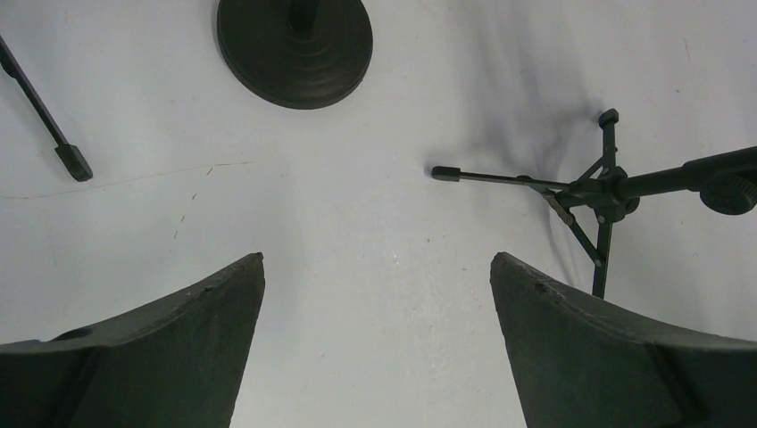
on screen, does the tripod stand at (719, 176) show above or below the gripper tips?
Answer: Above.
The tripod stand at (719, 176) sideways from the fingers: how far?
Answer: Right 17.3 centimetres.
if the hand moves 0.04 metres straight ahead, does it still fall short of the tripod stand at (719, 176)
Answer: Yes.
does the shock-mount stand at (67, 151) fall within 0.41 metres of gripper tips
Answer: Yes.
